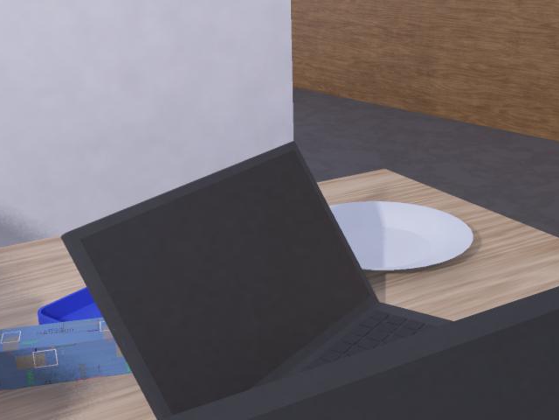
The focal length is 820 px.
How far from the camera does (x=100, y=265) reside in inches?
24.86

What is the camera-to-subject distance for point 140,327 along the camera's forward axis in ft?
2.083

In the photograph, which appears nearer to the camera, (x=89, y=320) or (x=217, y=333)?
(x=217, y=333)

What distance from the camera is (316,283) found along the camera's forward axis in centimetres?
79.7

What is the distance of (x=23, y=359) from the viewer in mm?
729

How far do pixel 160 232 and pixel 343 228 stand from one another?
429mm

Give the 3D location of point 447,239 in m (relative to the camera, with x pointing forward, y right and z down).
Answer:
(1.012, 0.208, 0.036)

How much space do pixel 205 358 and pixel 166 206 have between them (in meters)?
0.131

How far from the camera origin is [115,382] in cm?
74.2

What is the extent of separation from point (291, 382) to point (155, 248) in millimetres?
324

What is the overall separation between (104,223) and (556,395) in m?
0.363

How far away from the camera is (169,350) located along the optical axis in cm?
64.6

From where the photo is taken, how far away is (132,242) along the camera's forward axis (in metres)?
0.660

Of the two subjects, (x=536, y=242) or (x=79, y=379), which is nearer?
(x=79, y=379)

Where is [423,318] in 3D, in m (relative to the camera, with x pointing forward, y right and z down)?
(0.816, 0.143, 0.107)

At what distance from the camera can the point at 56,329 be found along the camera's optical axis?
758 mm

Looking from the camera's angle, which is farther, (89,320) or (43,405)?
(89,320)

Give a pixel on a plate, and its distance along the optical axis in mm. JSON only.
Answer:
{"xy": [400, 234], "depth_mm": 1050}
